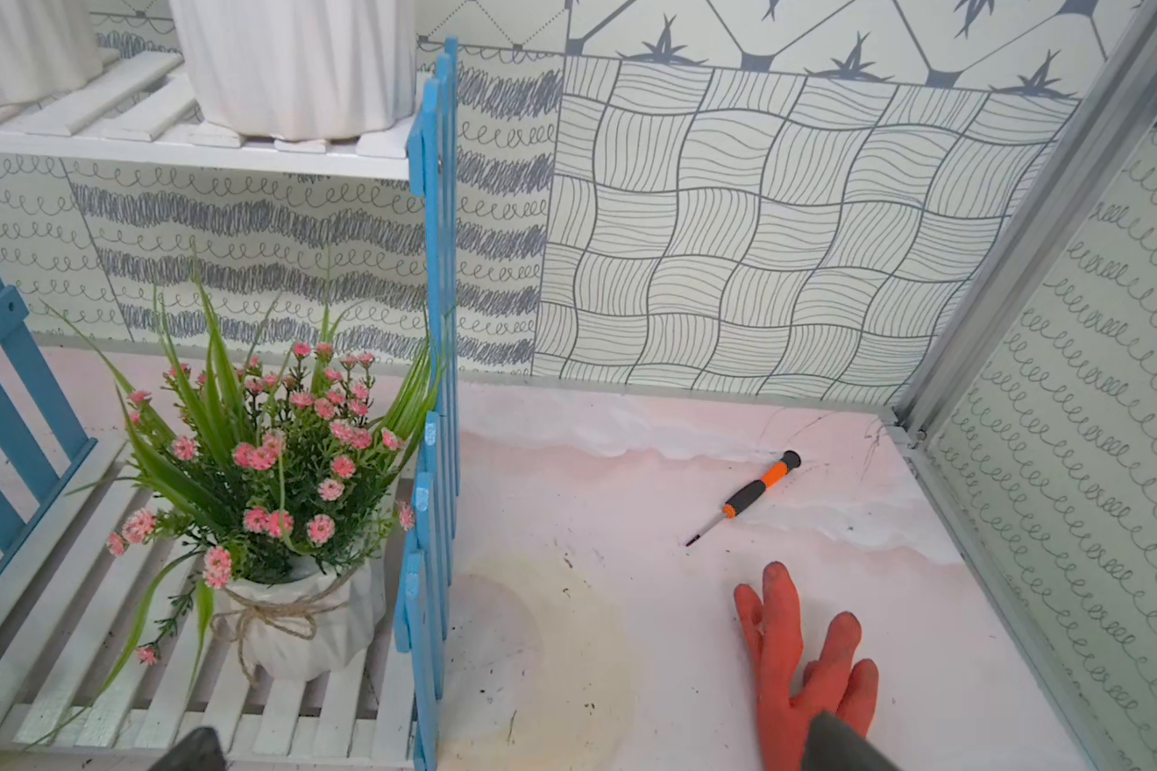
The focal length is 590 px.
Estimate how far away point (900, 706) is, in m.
0.372
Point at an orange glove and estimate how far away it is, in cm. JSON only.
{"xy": [838, 687], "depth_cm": 34.1}
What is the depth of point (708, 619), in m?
0.408
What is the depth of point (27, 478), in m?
0.400
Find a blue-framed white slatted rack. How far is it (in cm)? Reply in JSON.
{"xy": [8, 658], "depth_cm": 33.6}
